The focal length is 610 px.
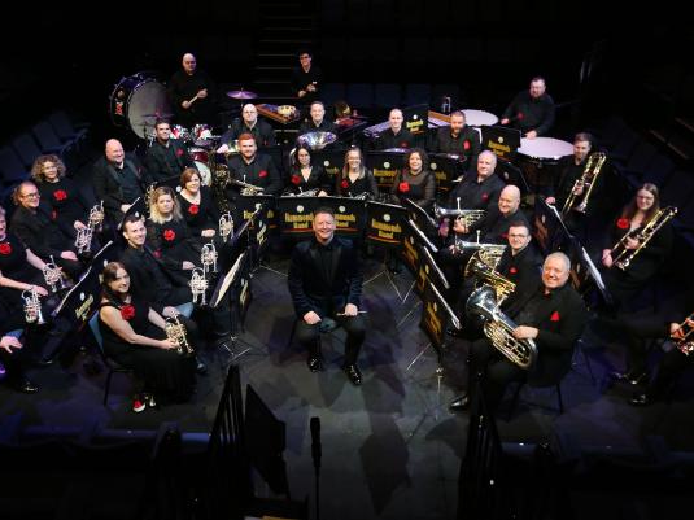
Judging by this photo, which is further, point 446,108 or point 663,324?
point 446,108

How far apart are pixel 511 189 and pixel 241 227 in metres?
2.69

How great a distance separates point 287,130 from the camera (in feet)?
33.4

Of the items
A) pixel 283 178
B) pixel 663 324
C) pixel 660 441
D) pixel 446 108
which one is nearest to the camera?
pixel 660 441

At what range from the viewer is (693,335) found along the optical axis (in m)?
5.15

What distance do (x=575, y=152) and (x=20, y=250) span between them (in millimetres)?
6363

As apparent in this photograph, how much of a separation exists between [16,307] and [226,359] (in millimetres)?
2042

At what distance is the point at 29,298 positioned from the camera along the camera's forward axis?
5398 millimetres

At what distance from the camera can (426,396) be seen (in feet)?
18.5

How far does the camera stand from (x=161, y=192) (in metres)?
6.17

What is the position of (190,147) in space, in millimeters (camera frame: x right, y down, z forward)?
(-2236, -1607, 8723)

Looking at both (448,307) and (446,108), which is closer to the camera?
(448,307)

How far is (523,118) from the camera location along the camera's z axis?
9594mm

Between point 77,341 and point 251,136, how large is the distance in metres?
3.19

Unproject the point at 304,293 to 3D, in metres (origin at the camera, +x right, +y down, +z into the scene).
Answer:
(-0.40, 0.32, 5.80)

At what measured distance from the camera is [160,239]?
6242mm

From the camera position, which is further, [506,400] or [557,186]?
[557,186]

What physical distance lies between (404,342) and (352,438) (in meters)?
1.46

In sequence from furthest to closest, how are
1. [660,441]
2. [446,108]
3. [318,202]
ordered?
[446,108] > [318,202] > [660,441]

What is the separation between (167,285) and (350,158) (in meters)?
2.69

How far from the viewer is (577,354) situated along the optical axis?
612 cm

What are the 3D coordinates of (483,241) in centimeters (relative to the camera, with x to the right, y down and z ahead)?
(146, -19, 658)

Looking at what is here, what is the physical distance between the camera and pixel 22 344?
5503 millimetres
